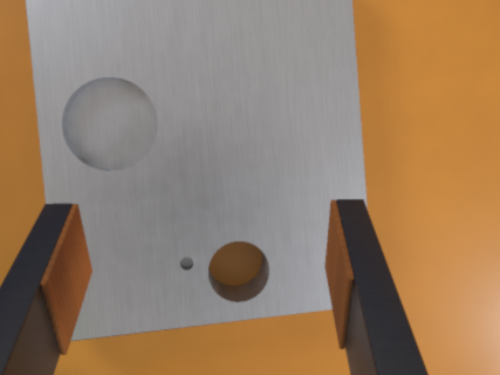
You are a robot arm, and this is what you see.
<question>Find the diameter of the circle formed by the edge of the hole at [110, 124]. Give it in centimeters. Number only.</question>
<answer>4.8</answer>
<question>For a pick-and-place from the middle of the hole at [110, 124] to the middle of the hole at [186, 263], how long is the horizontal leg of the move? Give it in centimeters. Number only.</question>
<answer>8.2</answer>
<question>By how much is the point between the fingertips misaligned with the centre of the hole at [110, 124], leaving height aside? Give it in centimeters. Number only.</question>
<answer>5.4</answer>
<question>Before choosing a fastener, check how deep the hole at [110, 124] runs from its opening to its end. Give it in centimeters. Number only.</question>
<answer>1.3</answer>
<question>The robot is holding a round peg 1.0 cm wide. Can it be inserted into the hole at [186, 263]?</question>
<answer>No.</answer>
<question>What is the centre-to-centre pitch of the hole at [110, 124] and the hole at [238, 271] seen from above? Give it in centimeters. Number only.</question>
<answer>10.1</answer>
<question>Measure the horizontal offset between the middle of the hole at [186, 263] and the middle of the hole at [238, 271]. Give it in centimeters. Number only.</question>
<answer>2.8</answer>
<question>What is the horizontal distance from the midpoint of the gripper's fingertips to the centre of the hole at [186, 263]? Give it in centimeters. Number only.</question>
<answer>4.3</answer>
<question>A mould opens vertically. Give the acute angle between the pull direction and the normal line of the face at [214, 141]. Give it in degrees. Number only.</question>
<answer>0</answer>
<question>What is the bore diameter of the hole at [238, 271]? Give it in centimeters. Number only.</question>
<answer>3.2</answer>
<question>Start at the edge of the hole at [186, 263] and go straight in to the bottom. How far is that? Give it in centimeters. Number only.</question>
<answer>0.7</answer>
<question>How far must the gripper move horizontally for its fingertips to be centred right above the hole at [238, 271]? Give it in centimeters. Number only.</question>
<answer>5.1</answer>
